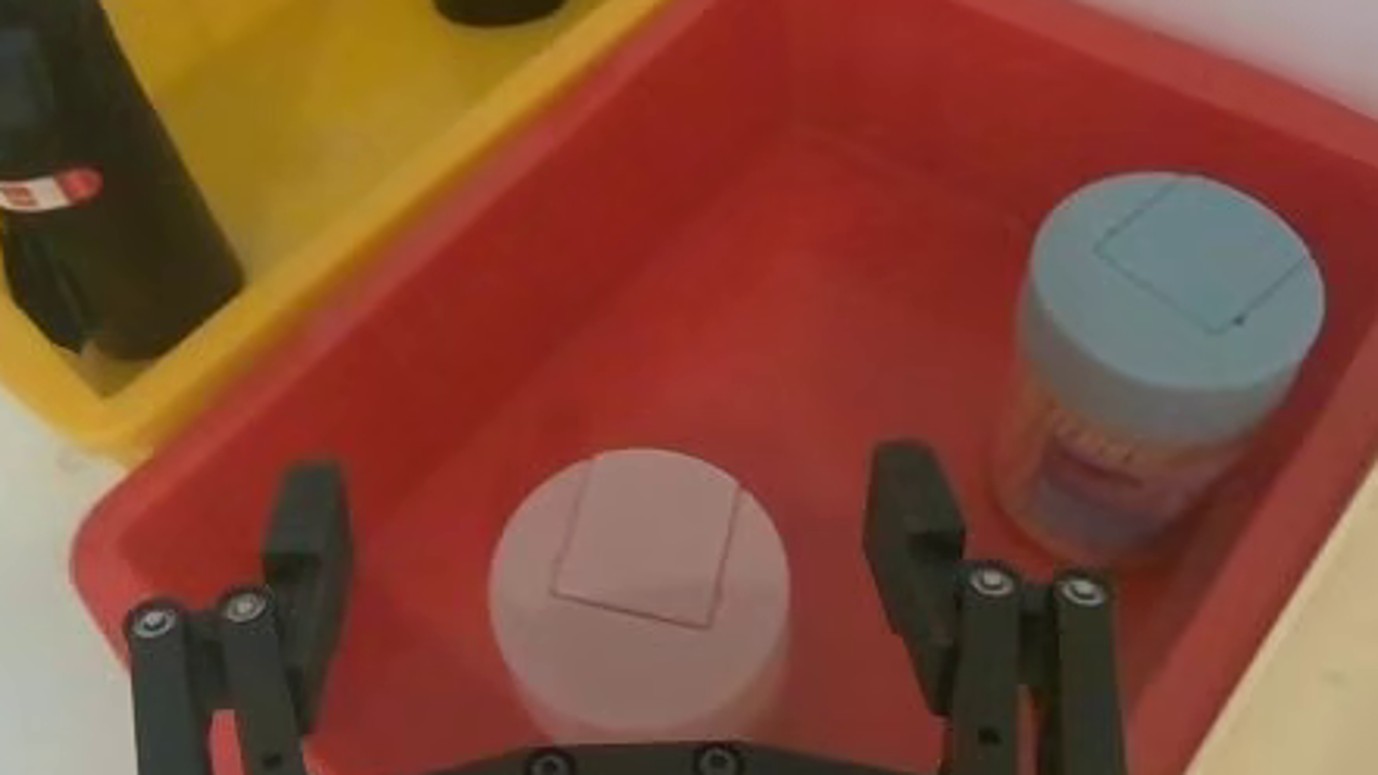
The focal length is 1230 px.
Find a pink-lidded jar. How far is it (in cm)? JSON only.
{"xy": [635, 598], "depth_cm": 19.7}
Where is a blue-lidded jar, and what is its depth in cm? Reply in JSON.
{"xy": [1157, 351], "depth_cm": 21.1}
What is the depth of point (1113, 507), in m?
0.243
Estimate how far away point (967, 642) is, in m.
0.142
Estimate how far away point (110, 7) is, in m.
0.389
